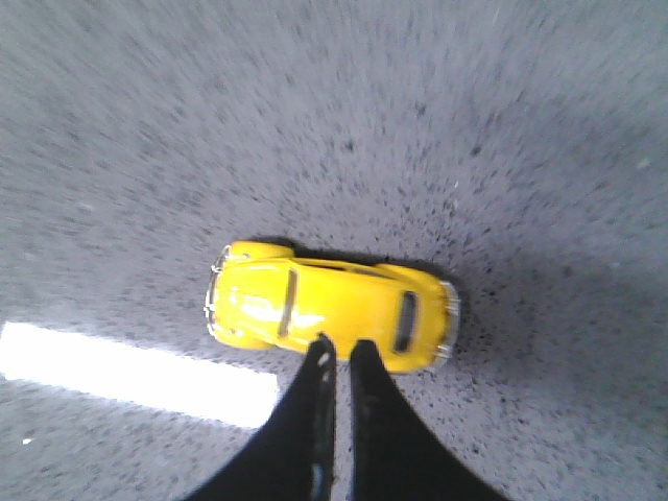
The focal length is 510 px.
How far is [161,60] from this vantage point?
0.857 ft

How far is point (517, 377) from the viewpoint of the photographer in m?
0.243

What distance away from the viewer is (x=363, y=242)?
0.827 feet

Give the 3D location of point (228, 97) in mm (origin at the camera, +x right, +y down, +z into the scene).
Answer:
(-56, -72, 259)

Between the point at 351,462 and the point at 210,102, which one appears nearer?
the point at 351,462

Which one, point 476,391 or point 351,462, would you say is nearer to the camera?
point 351,462

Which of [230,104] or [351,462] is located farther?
[230,104]

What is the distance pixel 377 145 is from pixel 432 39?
6.0 centimetres

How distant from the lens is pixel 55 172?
0.850ft

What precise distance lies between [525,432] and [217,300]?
0.508 feet

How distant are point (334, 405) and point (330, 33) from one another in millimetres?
213

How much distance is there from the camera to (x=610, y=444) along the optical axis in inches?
9.40

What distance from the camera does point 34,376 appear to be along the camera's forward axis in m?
0.252

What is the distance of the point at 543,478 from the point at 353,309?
0.125 metres

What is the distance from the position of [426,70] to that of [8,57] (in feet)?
0.700

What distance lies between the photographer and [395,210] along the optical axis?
253 mm

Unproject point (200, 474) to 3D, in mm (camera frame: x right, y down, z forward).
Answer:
(-65, 112, 245)

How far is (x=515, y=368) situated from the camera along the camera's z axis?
24.3 cm

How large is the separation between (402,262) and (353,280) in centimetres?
4.6

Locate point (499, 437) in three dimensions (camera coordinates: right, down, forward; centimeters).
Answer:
(7.6, 9.3, 24.1)

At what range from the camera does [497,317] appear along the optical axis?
246 millimetres
